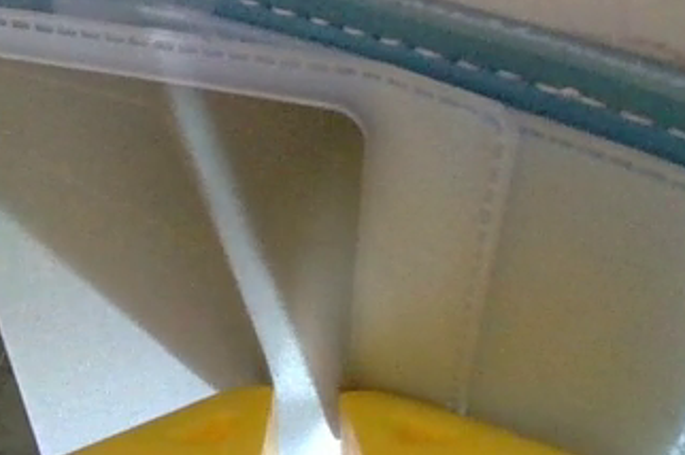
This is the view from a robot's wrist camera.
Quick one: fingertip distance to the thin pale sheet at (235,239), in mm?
29 mm
